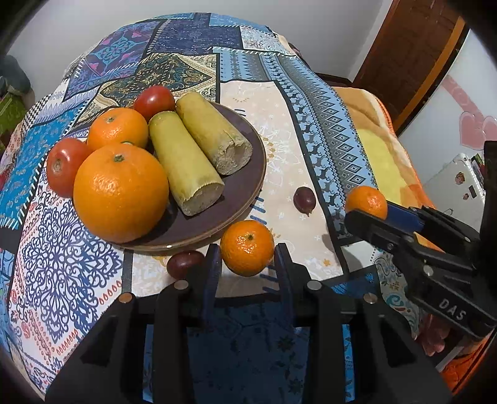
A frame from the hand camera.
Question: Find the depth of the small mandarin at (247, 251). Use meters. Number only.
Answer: 0.112

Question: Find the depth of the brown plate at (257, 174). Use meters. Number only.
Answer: 0.163

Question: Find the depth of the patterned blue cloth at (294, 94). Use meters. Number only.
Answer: 0.240

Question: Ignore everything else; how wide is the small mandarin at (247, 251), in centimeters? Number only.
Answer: 3.6

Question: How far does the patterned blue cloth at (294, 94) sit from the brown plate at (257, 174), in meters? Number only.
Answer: 0.162

